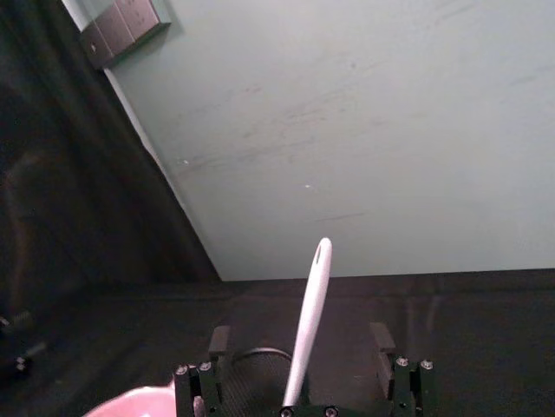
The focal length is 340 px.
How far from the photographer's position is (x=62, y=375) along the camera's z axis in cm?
51.7

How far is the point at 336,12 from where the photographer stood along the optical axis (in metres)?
0.587

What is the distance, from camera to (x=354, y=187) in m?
0.730

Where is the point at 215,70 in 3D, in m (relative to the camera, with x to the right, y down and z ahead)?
(-0.135, -0.301, 0.742)

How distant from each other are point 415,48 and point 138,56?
0.621 m

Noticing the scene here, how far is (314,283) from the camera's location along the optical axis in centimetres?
18.6

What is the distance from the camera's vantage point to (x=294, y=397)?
196 millimetres

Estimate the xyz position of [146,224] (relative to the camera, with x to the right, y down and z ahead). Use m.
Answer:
(-0.365, 0.043, 0.948)

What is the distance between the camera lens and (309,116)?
2.295 feet

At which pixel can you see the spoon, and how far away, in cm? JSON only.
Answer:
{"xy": [310, 313], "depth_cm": 18.7}

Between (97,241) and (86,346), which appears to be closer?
(86,346)

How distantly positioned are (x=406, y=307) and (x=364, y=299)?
5.4 cm

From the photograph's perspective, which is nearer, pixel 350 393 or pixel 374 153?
pixel 350 393

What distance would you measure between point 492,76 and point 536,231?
11.69 inches

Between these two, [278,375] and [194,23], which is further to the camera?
[194,23]

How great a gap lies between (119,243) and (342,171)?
621 mm

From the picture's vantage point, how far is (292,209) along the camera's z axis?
32.60 inches

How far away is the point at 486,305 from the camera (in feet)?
1.096
